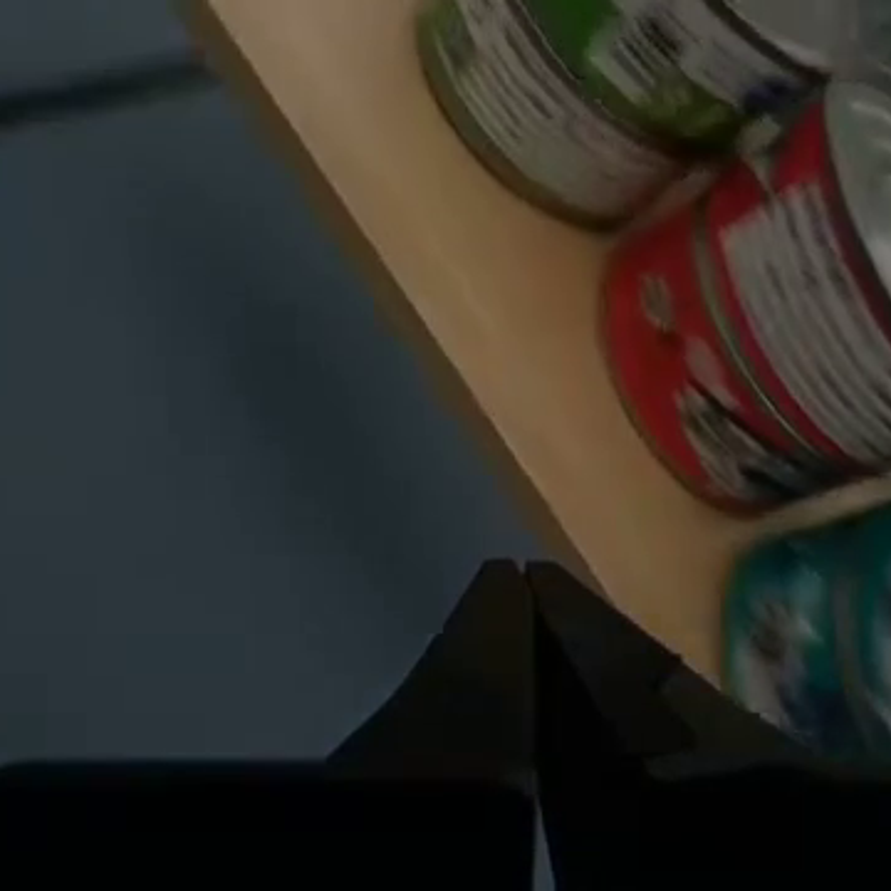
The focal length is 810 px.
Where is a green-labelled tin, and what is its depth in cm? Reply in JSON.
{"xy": [785, 602], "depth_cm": 16.8}
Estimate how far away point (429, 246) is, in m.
0.18
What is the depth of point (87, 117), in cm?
31.0
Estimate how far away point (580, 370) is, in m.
0.19
